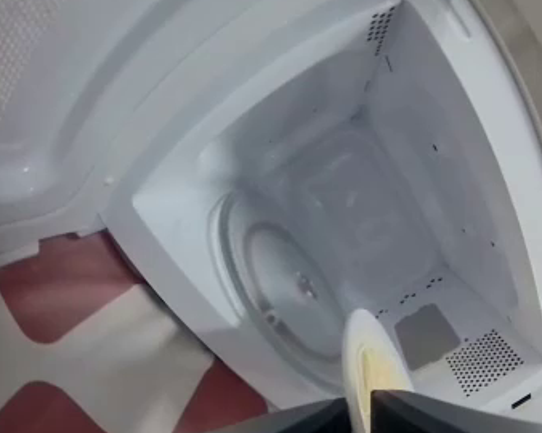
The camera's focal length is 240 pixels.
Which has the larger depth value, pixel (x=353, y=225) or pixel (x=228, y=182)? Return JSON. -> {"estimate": "pixel (x=353, y=225)"}
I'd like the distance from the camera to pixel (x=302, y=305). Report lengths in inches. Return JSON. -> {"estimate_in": 9.2}
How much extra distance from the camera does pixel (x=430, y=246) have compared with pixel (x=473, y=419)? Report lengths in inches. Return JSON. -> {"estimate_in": 11.4}
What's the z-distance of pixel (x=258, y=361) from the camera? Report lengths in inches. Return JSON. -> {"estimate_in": 5.9}
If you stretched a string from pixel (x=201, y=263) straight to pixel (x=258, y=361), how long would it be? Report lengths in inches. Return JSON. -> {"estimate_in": 3.1}
